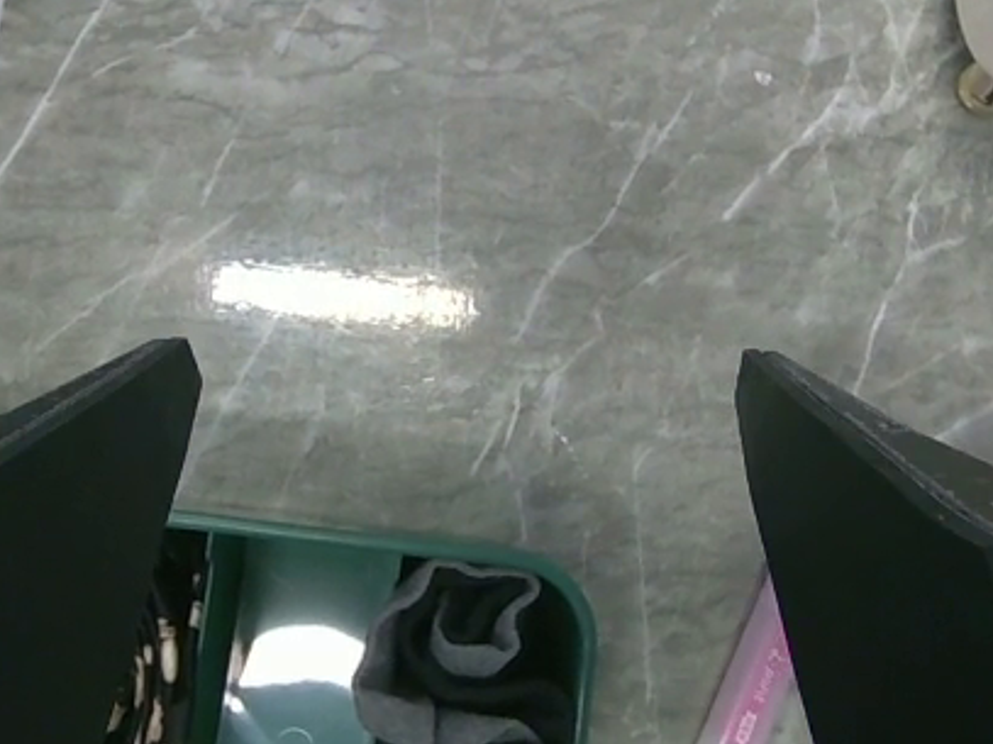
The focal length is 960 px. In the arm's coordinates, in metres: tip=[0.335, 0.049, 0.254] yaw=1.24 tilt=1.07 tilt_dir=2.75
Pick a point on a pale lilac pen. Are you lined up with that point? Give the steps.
Pale lilac pen: at (757, 684)
Where the gripper would land, going straight down: (427, 409)
Offset right in the image: about 0.129 m
Offset up in the image: about -0.105 m
Image right, in the arm's axes = (cos(yaw), sin(yaw)) = (cos(1.24), sin(1.24)) = (0.325, 0.946)
Image up, in the arm's axes = (-sin(yaw), cos(yaw)) = (-0.946, 0.325)
Move = offset right * image right + offset up * image up = 0.129 * (0.325, 0.946) + (-0.105) * (-0.946, 0.325) = (0.141, 0.088) m
New position = tip + move = (0.335, 0.049) + (0.141, 0.088) = (0.476, 0.137) m
Distance to move = sqrt(0.141^2 + 0.088^2) = 0.166 m
Lined up (within 0.02 m)? 0.166 >= 0.02, so no
